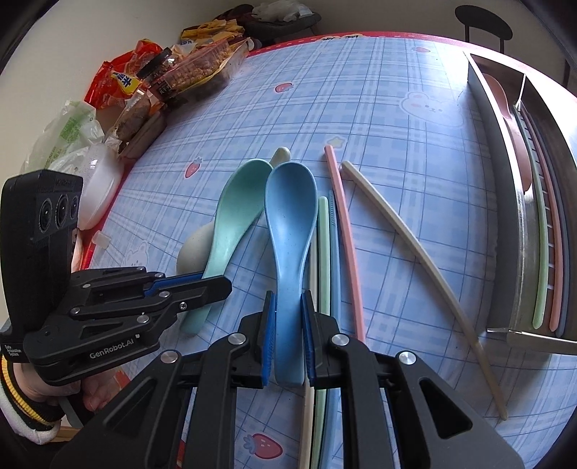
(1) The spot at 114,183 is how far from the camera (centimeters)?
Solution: 34 centimeters
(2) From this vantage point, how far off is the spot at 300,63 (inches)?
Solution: 10 inches
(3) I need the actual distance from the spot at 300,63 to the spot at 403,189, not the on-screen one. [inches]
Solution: 11 inches
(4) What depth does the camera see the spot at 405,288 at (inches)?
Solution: 5 inches
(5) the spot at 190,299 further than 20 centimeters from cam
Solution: no
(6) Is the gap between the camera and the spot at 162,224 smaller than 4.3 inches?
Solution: no
